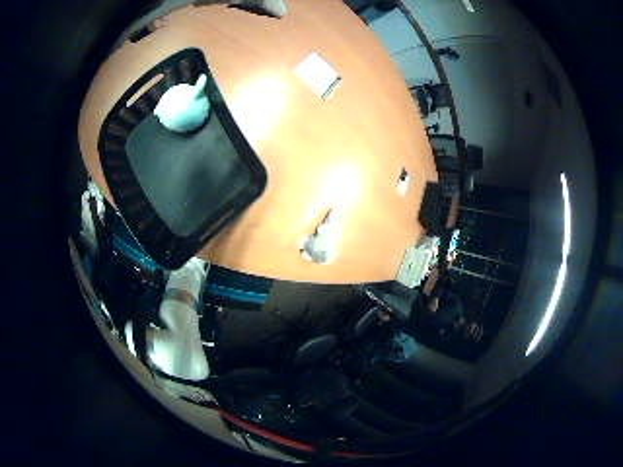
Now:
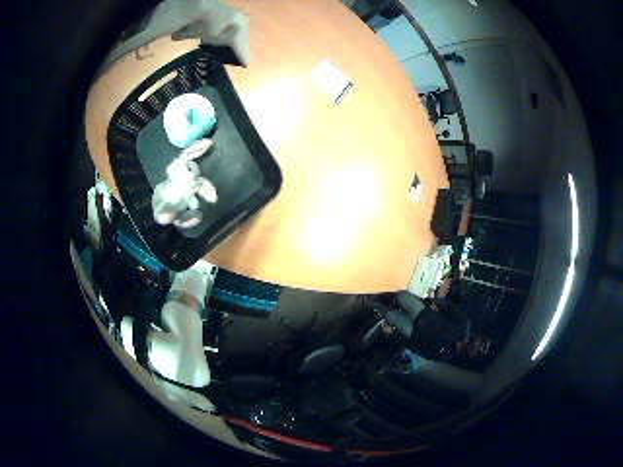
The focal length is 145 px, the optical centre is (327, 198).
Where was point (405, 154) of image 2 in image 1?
[393, 148]
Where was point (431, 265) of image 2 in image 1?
[419, 256]
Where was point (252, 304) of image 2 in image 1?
[245, 297]
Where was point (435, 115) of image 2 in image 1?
[425, 109]
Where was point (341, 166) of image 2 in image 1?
[327, 161]
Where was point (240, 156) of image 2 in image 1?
[226, 155]
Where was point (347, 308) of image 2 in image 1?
[338, 297]
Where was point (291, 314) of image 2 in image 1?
[283, 305]
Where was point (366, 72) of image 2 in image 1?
[356, 66]
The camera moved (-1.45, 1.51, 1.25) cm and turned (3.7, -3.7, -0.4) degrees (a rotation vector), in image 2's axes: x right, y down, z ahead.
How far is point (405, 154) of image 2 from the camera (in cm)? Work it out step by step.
In image 1: (393, 148)
Lens distortion: too large to triangulate
Depth ≈ 75.2 cm
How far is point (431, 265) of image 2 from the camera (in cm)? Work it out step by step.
In image 1: (419, 256)
Lens distortion: too large to triangulate
Depth ≈ 98.4 cm
